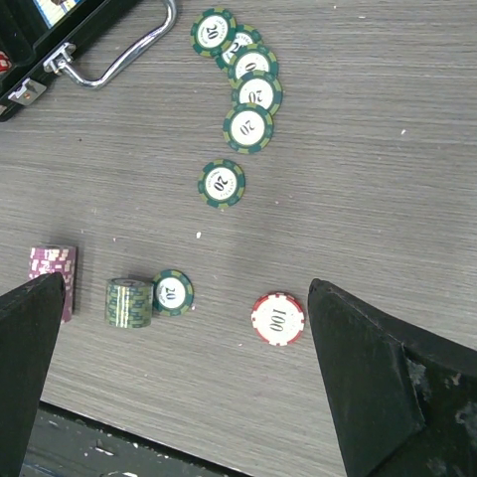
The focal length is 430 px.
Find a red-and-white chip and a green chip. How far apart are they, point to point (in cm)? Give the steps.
Red-and-white chip: at (277, 317), depth ≈ 33.4 cm
Green chip: at (214, 29), depth ≈ 34.9 cm
Difference across the image ≈ 23.7 cm
Depth difference = 34.9 - 33.4 = 1.5 cm
Straight-line distance = √(difference across the image² + depth difference²) = √(23.7² + 1.5²) = 23.7 cm
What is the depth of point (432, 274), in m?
0.306
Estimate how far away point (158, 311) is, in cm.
37.6
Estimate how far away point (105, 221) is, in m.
0.394
